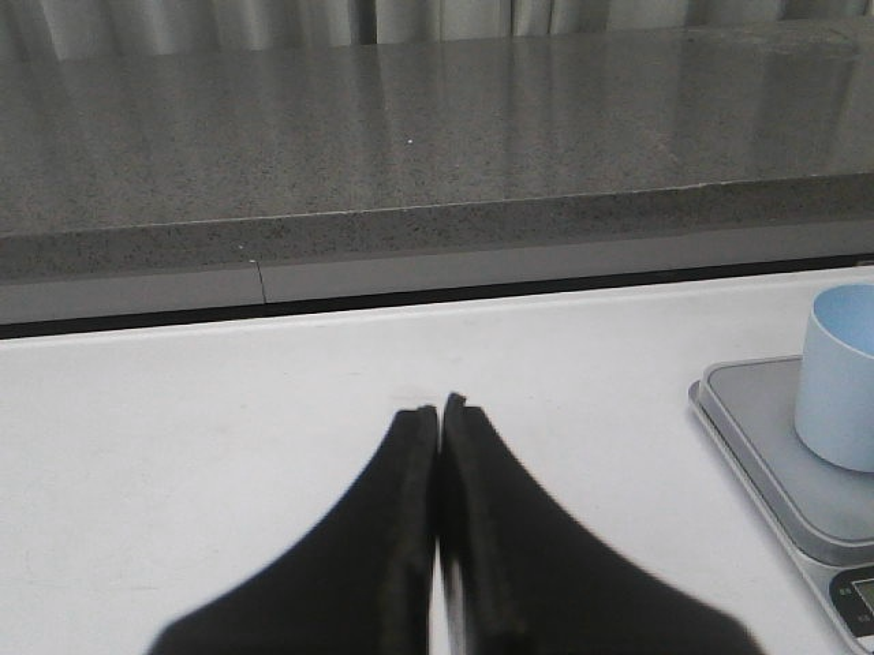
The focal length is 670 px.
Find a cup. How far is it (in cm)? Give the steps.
Location: (836, 388)
Endpoints: (834, 288), (834, 463)
Apparent size = 463 - 288 = 175 px
Physical size ≈ 9.4 cm
Distance from the camera = focal length × physical size / apparent size = 670 × 9.4 / 175 = 36.0 cm
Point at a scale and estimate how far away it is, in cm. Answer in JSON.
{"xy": [817, 504], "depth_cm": 34.8}
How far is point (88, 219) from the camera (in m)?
0.545
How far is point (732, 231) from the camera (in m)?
0.595
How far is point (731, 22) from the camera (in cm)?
113.4
